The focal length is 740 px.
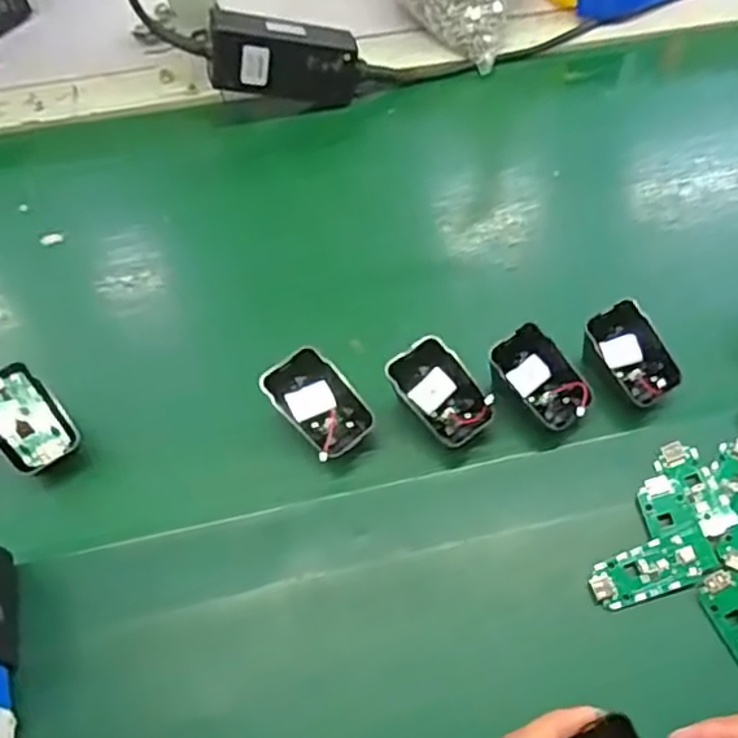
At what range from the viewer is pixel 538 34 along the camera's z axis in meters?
0.728

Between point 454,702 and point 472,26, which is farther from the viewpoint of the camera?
point 472,26

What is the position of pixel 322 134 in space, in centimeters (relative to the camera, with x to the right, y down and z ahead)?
(-3.4, -19.6, 68.5)

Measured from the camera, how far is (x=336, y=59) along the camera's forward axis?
65.9cm

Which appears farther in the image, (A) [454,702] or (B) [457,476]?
(B) [457,476]

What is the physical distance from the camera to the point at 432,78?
70.8 cm

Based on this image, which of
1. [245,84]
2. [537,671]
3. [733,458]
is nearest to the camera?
[537,671]

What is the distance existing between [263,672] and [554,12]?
2.145ft

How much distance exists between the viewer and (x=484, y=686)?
402mm

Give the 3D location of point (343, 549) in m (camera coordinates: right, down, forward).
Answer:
(-0.014, 0.108, 0.431)

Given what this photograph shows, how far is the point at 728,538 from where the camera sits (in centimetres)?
41.2

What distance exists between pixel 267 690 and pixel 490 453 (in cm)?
20.8

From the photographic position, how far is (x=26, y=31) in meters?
0.794

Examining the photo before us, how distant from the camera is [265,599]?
16.80 inches

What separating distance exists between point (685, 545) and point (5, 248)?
0.548m

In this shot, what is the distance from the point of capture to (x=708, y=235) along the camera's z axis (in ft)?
1.890

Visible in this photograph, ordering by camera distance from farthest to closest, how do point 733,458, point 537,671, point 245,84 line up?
point 245,84, point 733,458, point 537,671

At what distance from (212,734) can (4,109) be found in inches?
22.46

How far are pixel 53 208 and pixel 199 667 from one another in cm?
41.1

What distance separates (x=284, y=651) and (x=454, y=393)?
19.3cm

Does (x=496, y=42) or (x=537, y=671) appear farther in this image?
(x=496, y=42)

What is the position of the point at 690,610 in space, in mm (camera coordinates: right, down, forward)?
(189, 142, 397)

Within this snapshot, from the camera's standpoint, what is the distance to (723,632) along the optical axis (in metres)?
0.387
